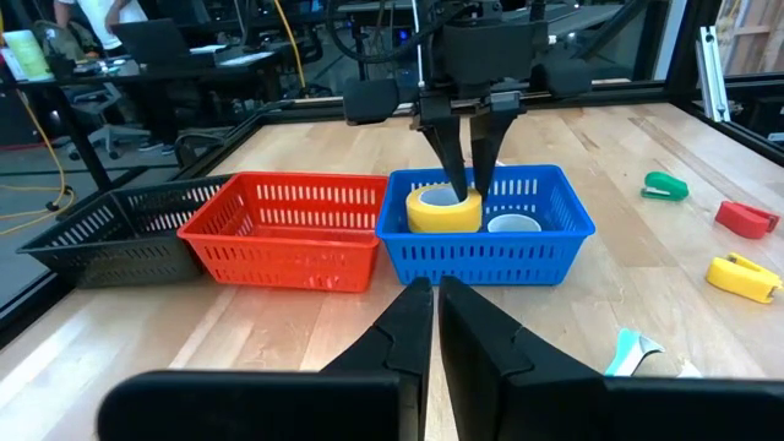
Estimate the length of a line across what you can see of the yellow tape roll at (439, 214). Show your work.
Physical size ≈ 6.1 cm
Edge pixels: (407, 208), (480, 208)
Size in pixels = 480 − 407 = 73 px
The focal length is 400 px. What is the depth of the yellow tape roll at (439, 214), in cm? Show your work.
Distance from the camera = focal length × physical size ÷ size in pixels = 400 × 6.1 ÷ 73 = 33.4 cm
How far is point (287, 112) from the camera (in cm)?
76.4
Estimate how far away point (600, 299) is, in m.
0.295
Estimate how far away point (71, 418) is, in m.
0.245
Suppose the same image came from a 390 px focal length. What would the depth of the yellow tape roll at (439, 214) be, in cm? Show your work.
Distance from the camera = focal length × physical size ÷ size in pixels = 390 × 6.1 ÷ 73 = 32.6 cm
